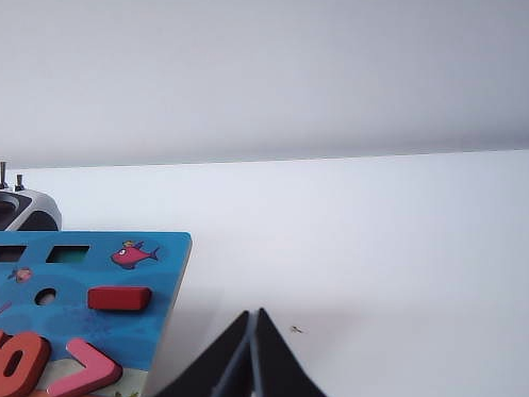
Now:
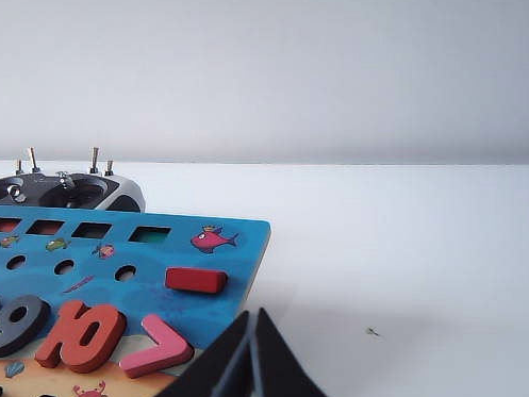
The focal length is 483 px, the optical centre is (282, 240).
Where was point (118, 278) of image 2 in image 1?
[38, 302]
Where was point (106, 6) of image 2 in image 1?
[3, 8]
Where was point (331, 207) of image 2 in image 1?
[253, 205]
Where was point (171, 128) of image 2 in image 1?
[85, 131]
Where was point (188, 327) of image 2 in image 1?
[114, 347]
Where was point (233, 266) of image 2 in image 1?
[157, 281]
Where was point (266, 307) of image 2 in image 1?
[194, 313]
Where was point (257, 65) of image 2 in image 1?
[168, 65]
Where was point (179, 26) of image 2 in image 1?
[83, 27]
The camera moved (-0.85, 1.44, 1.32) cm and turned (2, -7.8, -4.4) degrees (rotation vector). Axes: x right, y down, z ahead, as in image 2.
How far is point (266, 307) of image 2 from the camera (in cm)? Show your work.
Match in image 1: (194, 313)
Lens distortion: small
With the camera's turn undone = (194, 313) rotated by (-2, 7.8, 4.4) degrees = (254, 325)
Shift in y = 325 - 307 = 18 px
Pixels from centre = 325 - 240 = 85 px
Depth = (focal length * move down - pixels from centre * move ahead) / shift = (483 * 1.44 - 85 * 1.32) / 18 = (695.52 - 112.2) / 18 = 583.32 / 18 = 32.4 cm
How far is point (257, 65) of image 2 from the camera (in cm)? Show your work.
Match in image 1: (168, 65)
Lens distortion: small
With the camera's turn undone = (168, 65) rotated by (-2, 7.8, 4.4) degrees = (249, 82)
Shift in y = 82 - 65 = 17 px
Pixels from centre = 82 - 240 = -158 px
Depth = (focal length * move down - pixels from centre * move ahead) / shift = (483 * 1.44 - (-158) * 1.32) / 17 = (695.52 - (-208.56)) / 17 = 904.08 / 17 = 53.2 cm
